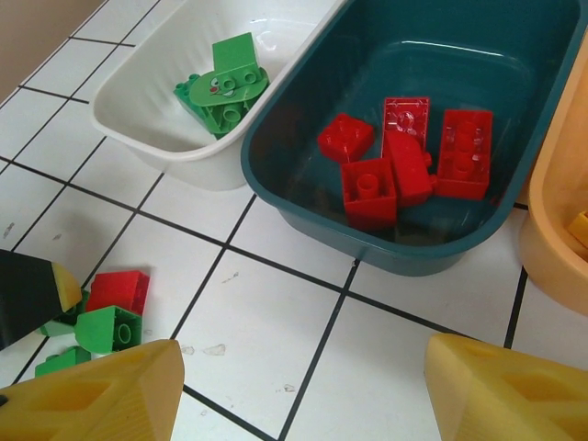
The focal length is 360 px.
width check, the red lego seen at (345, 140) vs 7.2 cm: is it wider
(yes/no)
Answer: no
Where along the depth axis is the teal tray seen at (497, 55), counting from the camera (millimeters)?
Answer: 303 mm
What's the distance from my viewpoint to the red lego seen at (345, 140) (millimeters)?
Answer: 279 mm
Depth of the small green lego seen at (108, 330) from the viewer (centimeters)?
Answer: 23.6 cm
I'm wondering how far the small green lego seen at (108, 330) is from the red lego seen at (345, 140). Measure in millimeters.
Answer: 214 mm
